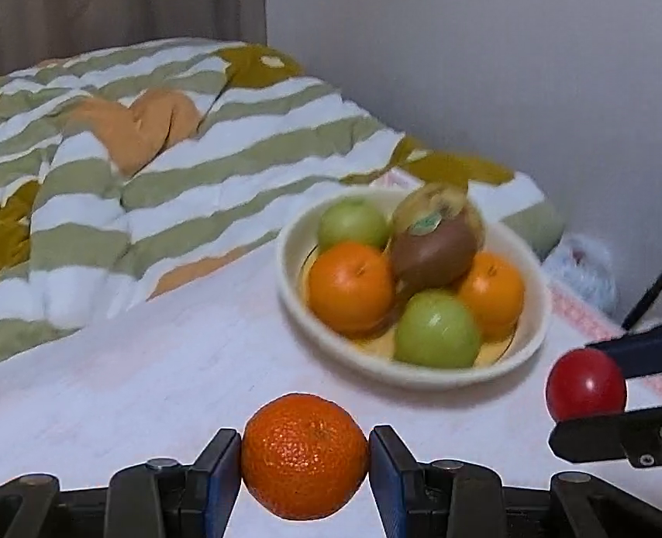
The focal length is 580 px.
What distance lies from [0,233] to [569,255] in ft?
2.863

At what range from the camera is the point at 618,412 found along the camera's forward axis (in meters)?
0.166

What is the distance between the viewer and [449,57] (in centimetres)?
103.0

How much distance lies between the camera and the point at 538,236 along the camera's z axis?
71.7cm

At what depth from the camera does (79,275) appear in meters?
0.596

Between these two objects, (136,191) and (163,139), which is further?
(163,139)

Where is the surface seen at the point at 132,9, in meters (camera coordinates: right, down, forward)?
(-0.494, -0.669, 1.312)

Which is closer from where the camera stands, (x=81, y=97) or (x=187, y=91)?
(x=81, y=97)

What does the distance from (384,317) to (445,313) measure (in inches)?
1.75

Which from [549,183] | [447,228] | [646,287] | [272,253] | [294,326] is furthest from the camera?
[549,183]

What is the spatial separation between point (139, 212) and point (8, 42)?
76.0 centimetres

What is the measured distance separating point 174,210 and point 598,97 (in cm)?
67.3

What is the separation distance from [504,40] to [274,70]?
0.463 meters

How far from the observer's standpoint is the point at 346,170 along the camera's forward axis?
0.888 meters

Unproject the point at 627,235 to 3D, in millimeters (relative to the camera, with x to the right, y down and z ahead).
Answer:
(494, -63, 876)

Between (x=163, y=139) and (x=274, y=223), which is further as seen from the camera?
(x=163, y=139)

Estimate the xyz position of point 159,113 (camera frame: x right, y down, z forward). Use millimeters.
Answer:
(-282, -262, 912)

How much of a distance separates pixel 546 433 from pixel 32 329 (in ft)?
1.582

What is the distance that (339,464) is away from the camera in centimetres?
13.8

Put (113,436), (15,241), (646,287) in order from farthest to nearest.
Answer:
(646,287), (15,241), (113,436)

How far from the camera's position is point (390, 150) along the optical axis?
0.902m

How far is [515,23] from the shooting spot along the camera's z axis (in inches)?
35.08

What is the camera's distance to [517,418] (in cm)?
35.3
